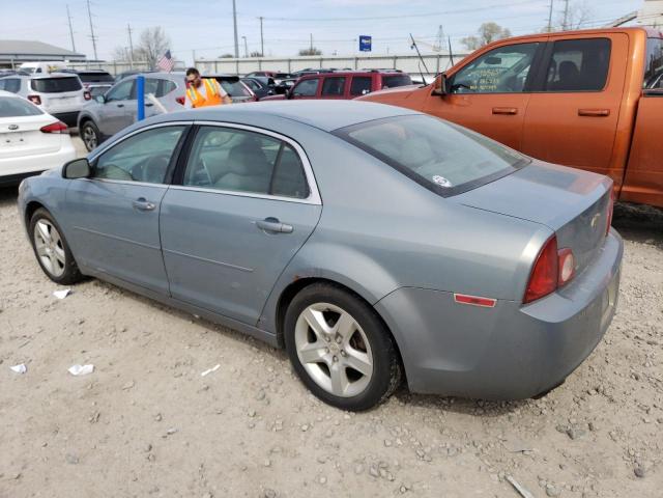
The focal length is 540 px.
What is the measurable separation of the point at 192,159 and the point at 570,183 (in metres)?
2.16

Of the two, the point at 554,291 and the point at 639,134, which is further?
the point at 639,134

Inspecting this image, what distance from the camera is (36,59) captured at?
221 ft

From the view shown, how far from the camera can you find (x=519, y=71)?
548 centimetres

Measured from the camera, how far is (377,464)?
2432 millimetres

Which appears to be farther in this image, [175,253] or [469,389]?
[175,253]

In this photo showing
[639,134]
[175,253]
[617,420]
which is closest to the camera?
[617,420]

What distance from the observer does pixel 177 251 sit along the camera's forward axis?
325 cm

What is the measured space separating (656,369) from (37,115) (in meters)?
7.65

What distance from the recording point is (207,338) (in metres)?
3.56

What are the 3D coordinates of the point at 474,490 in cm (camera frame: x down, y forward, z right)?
(102, 227, 61)

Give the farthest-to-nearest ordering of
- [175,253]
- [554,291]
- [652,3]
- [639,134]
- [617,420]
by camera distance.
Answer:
1. [652,3]
2. [639,134]
3. [175,253]
4. [617,420]
5. [554,291]

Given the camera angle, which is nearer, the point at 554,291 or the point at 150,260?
the point at 554,291

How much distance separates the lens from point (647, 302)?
151 inches

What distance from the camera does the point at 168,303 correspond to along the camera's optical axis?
3.56m

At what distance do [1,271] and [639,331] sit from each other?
5232 millimetres

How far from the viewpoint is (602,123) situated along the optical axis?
15.9 feet

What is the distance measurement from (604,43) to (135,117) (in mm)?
8452

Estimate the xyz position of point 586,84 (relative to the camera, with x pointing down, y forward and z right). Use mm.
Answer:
(-1541, 5023, 2396)

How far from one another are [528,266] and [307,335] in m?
1.23

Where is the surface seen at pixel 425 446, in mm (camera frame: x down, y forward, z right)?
(935, 2535, 444)

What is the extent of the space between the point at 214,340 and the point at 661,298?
321cm

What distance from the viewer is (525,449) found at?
2484 mm
